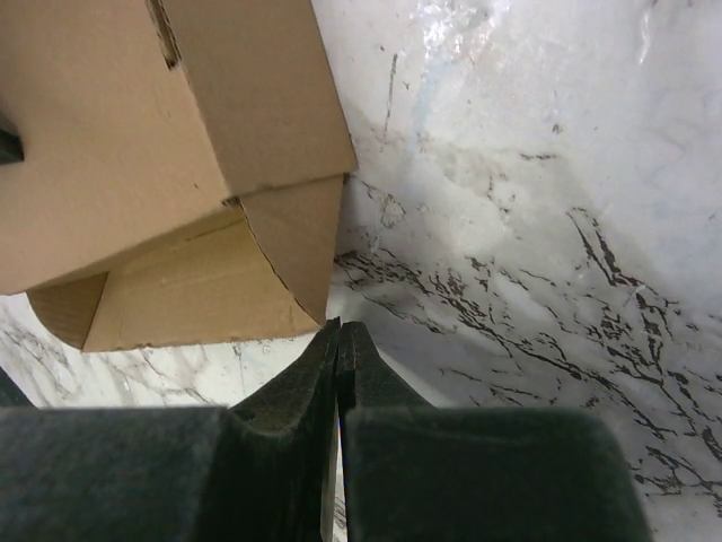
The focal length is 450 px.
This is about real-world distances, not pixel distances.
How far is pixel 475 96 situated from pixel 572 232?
0.041 meters

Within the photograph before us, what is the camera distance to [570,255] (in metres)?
0.110

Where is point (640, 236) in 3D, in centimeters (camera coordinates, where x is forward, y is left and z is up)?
(10.0, -6.3, 0.8)

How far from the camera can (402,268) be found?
0.139 meters

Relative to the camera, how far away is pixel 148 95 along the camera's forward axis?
102mm

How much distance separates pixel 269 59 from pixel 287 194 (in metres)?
0.034

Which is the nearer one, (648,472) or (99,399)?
(648,472)

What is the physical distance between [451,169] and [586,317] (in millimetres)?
52

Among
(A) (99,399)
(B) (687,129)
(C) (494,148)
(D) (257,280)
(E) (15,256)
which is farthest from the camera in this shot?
(A) (99,399)

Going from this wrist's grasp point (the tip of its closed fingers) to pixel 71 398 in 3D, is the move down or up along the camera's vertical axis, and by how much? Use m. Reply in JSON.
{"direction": "down", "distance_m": 0.082}

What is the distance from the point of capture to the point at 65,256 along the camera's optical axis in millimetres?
154

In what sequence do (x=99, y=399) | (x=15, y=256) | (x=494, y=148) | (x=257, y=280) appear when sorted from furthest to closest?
(x=99, y=399) > (x=15, y=256) > (x=257, y=280) > (x=494, y=148)

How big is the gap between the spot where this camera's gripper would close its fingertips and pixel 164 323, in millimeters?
84

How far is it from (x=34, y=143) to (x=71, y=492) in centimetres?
15.3

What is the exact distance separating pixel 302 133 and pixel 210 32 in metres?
0.032

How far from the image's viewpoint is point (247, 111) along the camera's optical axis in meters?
0.105

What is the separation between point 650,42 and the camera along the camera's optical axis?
0.293 ft

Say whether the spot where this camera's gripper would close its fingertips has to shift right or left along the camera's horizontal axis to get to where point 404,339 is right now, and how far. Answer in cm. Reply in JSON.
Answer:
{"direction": "right", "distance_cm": 2.0}

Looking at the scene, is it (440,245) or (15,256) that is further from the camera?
(15,256)

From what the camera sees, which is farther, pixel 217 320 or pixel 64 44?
pixel 217 320

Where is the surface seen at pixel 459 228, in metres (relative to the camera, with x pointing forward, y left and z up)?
(0.125, -0.027, 0.012)

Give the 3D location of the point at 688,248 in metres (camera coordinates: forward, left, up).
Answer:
(0.096, -0.071, 0.005)

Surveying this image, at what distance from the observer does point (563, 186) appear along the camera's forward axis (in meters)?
0.106

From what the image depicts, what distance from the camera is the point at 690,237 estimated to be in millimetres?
95

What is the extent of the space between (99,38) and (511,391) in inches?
5.64

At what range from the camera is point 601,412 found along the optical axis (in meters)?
0.117

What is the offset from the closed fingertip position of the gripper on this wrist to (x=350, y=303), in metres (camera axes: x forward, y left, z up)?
(0.006, -0.002, 0.008)
